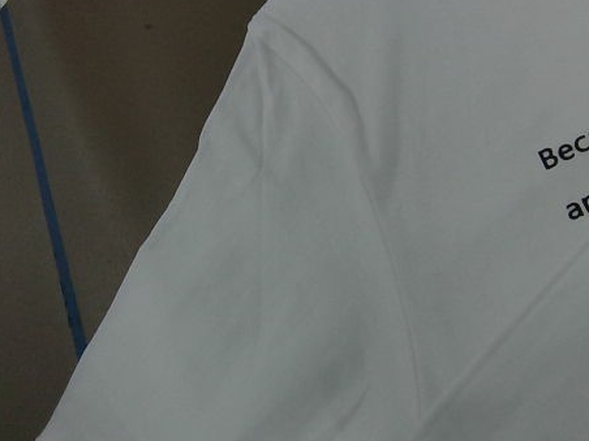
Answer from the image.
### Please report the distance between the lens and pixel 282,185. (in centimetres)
~31.0cm.

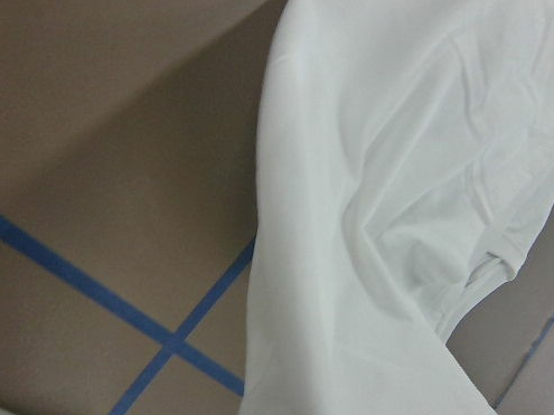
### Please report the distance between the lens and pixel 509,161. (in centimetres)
~47.4cm.

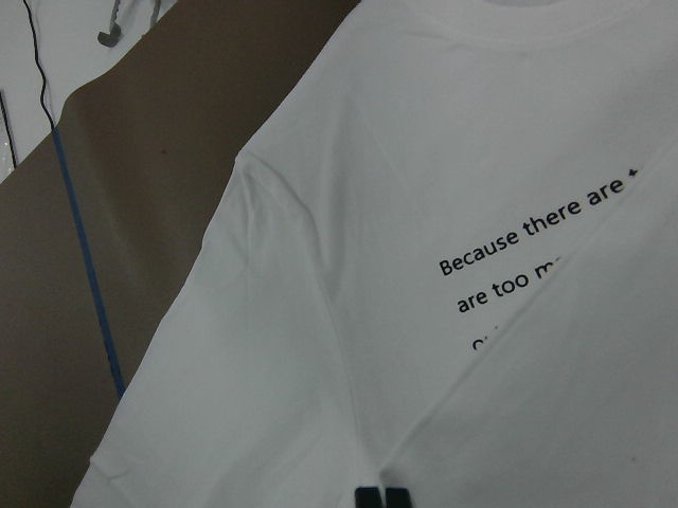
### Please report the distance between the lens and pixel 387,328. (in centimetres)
~29.3cm.

